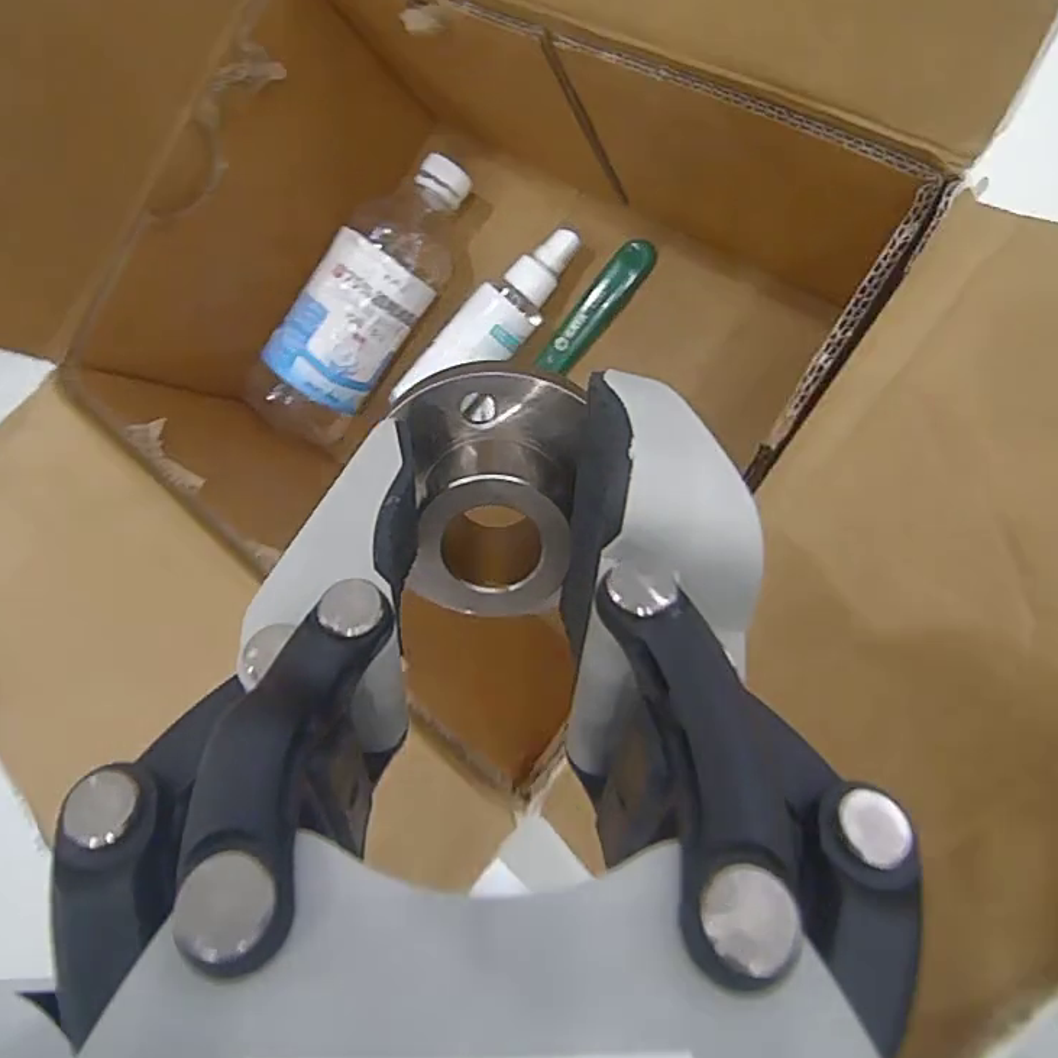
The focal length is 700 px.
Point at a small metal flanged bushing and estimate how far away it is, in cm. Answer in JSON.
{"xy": [494, 439], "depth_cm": 13.2}
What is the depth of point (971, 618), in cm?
15.8
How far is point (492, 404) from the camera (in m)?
0.130
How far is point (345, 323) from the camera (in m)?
0.387
